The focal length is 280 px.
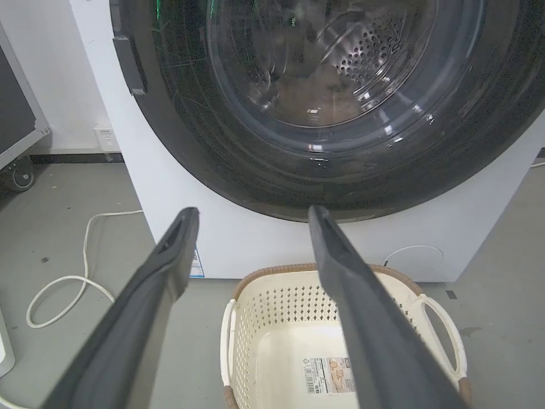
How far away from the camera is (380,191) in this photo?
1.265 feet

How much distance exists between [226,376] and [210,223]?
24.0 cm

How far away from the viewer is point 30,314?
0.571m

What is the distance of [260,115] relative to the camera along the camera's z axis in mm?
393

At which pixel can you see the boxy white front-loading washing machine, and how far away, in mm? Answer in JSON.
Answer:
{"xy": [265, 245], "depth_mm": 525}

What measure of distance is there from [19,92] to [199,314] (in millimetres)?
953

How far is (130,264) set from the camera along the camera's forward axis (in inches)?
26.42

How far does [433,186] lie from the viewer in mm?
377

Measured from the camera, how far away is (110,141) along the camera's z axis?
986 millimetres

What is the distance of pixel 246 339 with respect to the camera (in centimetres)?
46.8

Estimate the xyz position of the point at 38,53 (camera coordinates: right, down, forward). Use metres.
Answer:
(-0.752, -0.486, 0.810)

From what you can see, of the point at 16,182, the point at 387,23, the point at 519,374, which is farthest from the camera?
the point at 16,182

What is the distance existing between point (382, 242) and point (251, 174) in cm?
28.3

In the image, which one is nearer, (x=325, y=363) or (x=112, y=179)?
(x=325, y=363)

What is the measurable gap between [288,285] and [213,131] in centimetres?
28.9

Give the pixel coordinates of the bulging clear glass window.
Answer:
(191, 142)

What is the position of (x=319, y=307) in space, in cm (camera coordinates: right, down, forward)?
(8.7, 19.4, 52.9)

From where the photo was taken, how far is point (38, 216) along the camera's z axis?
0.824 meters

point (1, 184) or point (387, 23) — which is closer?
point (387, 23)
